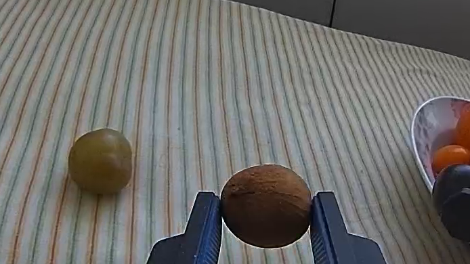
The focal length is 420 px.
Operator: Which way should the wrist shift in the image, right or left, to go from hovering above the yellow-green fruit near (99, 161) to hovering above the brown round fruit near (265, 205)? Format: JSON
Robot: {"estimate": "right"}
Operator: If the box drawn around the yellow-green fruit near (99, 161) is expanded until it covers the brown round fruit near (265, 205) too, which vertical edge of the box stays where it was, the right or left one? Format: JSON
Robot: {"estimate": "left"}
Operator: Which image half, left or right, should the arm drop a lid in so it is on the other side from the part of the bowl near (424, 122)? Format: JSON
Robot: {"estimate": "left"}
Operator: Which would a tape measure from the camera show a bigger reading for, the yellow-green fruit near (99, 161) or the brown round fruit near (265, 205)? Format: JSON
Robot: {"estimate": "the yellow-green fruit"}
